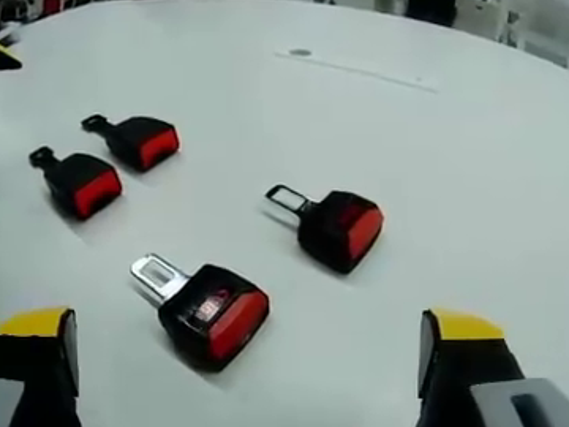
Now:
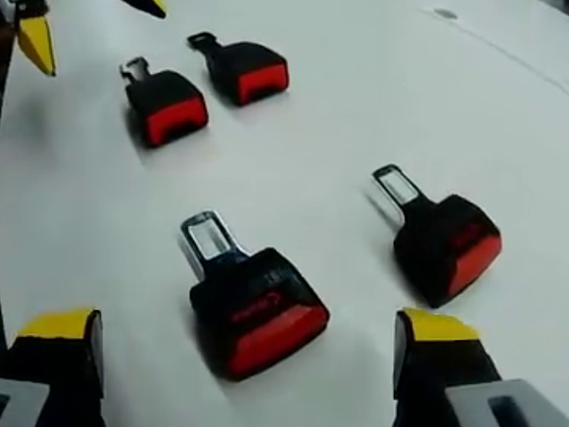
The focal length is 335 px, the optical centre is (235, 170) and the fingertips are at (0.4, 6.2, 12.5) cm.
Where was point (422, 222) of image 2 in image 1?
[314, 217]
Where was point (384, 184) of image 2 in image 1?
[276, 200]
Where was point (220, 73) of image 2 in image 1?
[120, 147]
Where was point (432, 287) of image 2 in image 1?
[338, 260]
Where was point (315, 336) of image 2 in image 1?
[265, 315]
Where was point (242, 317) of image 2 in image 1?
[206, 313]
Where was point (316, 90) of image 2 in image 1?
[204, 146]
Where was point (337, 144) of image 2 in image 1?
[231, 182]
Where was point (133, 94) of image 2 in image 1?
[53, 177]
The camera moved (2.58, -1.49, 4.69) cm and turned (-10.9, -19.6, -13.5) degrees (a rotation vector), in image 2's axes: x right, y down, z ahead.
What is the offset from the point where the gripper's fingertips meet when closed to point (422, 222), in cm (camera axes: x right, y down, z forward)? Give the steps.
Same point in image 1: (314, 217)
Lens distortion: too large to triangulate
Depth ≈ 14.8 cm
Right of the camera ≈ 9.4 cm
Down from the camera ≈ 2.6 cm
Offset = (right, down, depth) − fingertips = (9.4, 2.6, 14.8) − (0.4, 6.2, 12.5) = (9.0, -3.6, 2.3) cm
Would closing now pinch that exact spot? no
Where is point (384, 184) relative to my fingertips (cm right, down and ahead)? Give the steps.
Same point in image 1: (276, 200)
Lens distortion: small
Corrected for the turn = (276, 200) rotated by (10.9, 19.6, 13.5) degrees = (400, 160)
Parallax in y = 160 − 184 = -24 px
Pixels from centre = 160 − 170 = -10 px
Depth = (focal length × move down − pixels from centre × move ahead) / parallax = (335 × (-1.49) − (-10) × 4.69) / (-24) = (-499.15 − (-46.9)) / (-24) = -452.25 / (-24) = 18.8 cm
Right of the camera ≈ 9.0 cm
Down from the camera ≈ 0.8 cm
Offset = (right, down, depth) − fingertips = (9.0, 0.8, 18.8) − (0.4, 6.2, 12.5) = (8.6, -5.4, 6.3) cm
Would closing now pinch that exact spot? no
